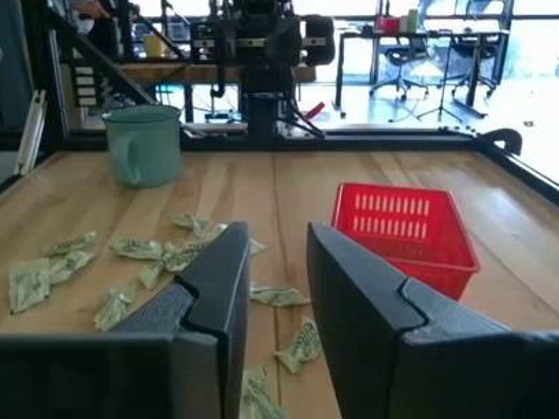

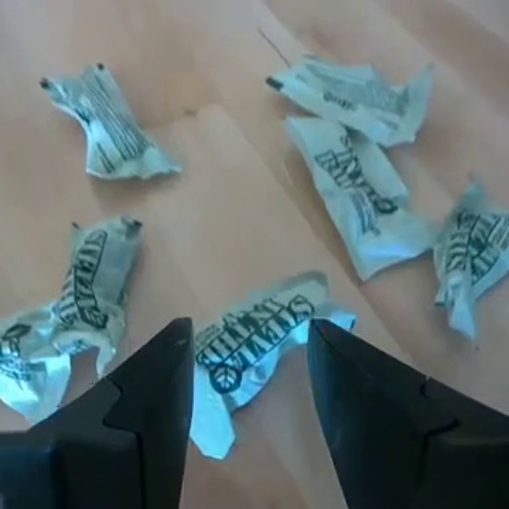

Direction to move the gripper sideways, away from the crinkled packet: right.
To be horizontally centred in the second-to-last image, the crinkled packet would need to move right.
